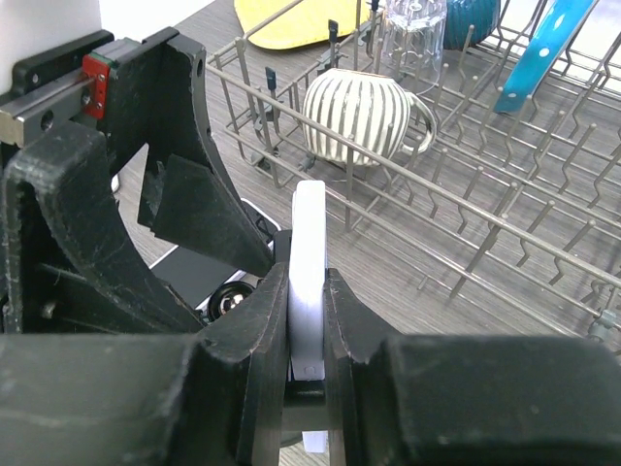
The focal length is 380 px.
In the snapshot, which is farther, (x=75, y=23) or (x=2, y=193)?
(x=75, y=23)

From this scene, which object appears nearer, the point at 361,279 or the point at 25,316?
the point at 25,316

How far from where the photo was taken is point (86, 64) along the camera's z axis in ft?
0.380

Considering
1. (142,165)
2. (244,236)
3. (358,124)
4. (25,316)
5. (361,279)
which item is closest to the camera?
(25,316)

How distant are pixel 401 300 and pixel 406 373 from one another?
1.128 ft

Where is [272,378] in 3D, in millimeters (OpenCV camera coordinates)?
(-8, 30, 78)

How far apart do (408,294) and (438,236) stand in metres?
0.076

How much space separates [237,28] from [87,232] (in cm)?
61.9

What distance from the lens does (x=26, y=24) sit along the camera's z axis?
9.7cm

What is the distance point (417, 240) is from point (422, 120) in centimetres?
13.7

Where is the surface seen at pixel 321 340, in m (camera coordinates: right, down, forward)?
(0.003, 0.035, 0.123)

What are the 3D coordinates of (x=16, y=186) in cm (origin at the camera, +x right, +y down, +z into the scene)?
(-6.2, -1.0, 8.0)

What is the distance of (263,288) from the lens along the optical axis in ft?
0.382

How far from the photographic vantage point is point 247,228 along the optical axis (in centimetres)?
19.6

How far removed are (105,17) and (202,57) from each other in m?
0.605

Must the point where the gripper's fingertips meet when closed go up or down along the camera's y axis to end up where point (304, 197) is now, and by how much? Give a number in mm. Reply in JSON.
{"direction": "up", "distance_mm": 31}

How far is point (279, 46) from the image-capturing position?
1.810 ft

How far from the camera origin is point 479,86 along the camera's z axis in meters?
0.492

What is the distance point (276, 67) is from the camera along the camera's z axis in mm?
558

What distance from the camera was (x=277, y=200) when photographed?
0.432 meters

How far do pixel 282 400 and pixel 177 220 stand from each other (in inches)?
4.76

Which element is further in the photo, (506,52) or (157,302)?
(506,52)

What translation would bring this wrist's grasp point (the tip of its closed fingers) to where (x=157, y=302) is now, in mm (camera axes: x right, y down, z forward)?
(-48, 5, -25)

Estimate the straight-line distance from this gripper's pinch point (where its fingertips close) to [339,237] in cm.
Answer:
25.6

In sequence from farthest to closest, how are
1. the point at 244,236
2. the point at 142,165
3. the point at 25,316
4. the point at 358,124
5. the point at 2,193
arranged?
the point at 142,165
the point at 358,124
the point at 244,236
the point at 25,316
the point at 2,193

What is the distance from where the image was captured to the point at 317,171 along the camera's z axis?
0.446m

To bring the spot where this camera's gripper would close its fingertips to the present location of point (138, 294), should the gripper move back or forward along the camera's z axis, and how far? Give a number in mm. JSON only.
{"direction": "back", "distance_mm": 32}
